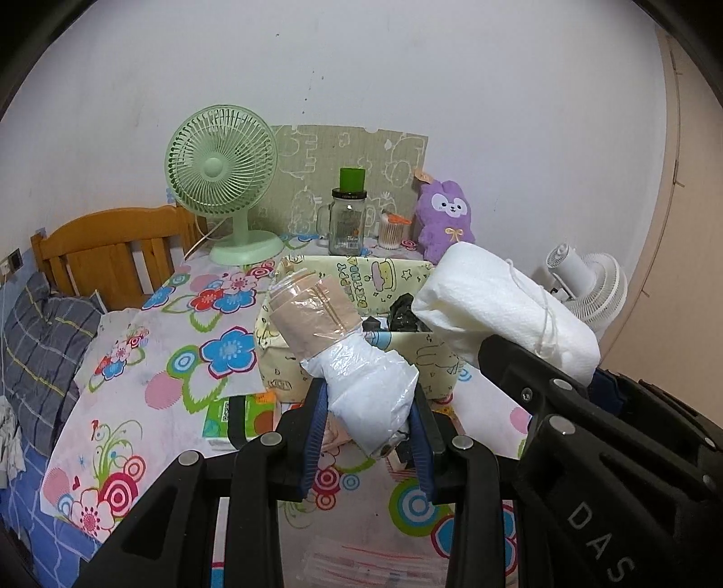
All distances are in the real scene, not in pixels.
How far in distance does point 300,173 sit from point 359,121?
0.19m

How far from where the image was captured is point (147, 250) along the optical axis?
24.45 inches

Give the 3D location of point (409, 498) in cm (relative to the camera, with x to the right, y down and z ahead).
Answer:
(4.0, 15.9, 20.4)

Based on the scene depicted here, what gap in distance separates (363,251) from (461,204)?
0.26 metres

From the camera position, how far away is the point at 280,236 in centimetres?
66.6

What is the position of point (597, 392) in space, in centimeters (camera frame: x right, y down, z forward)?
(9.9, 3.2, 8.4)

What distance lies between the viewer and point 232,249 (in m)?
0.54

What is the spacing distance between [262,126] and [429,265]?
359 mm

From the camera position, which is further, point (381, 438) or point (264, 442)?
point (381, 438)

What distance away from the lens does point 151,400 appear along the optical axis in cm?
24.5

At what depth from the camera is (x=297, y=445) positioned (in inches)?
2.95

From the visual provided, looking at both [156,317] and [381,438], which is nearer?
[381,438]

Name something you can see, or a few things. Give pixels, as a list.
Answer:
- clear plastic packet (357,362)
- yellow cartoon-print box (280,344)

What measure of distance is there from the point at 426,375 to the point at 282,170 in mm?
589

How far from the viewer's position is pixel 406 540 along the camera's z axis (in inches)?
6.73

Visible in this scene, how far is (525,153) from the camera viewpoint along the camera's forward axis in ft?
1.92

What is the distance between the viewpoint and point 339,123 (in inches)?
21.18

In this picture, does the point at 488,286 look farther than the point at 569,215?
No
